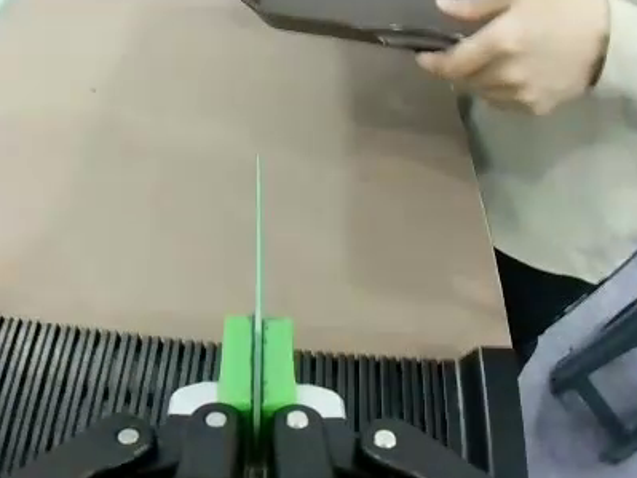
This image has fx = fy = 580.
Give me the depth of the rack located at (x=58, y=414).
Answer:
around 14.1 in
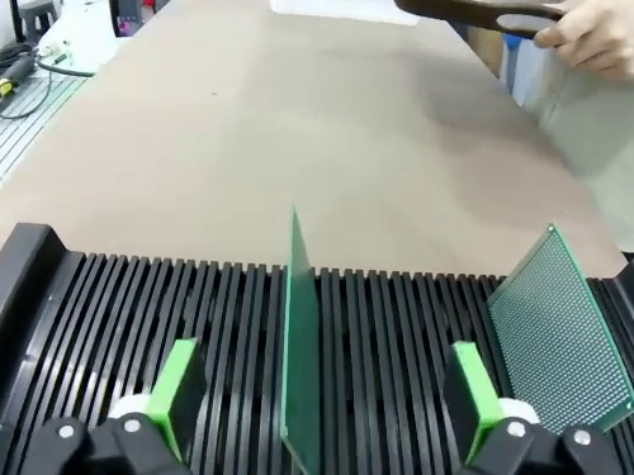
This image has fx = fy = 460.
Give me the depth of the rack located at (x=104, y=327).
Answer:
around 9.9 in
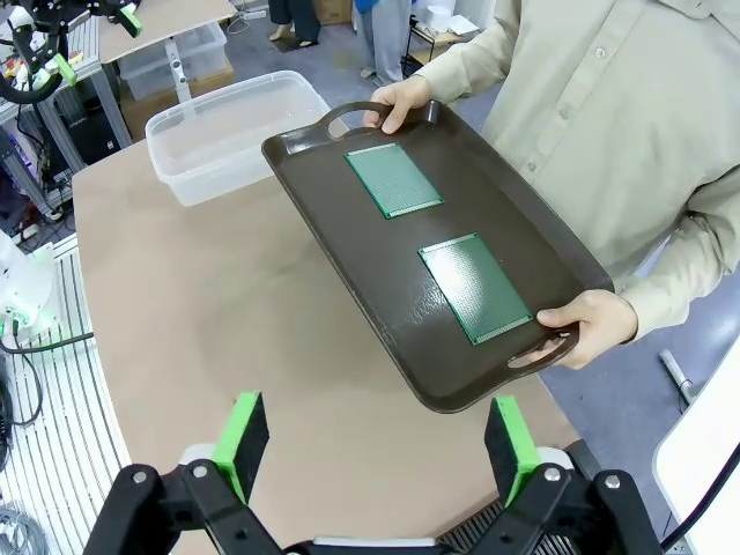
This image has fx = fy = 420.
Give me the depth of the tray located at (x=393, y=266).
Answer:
around 17.6 in
